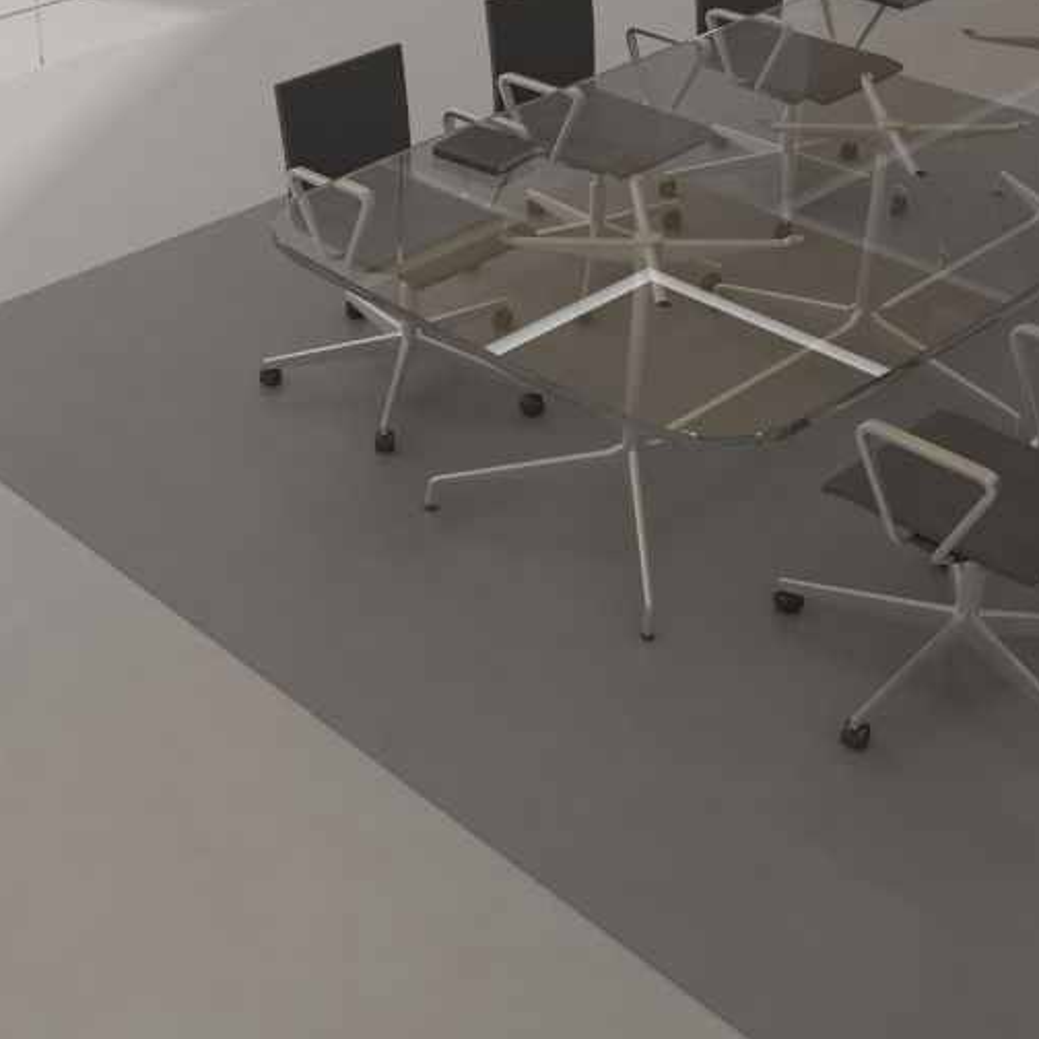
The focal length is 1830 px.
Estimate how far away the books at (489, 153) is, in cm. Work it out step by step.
Endpoints: (439, 138), (528, 160)
Real span ≈ 21.1 cm
Span in the image = √((528 − 439)² + (160 − 138)²) = 92 px
Depth = focal length × real span ÷ span in the image = 1830 × 21.1 ÷ 92 = 419.7 cm
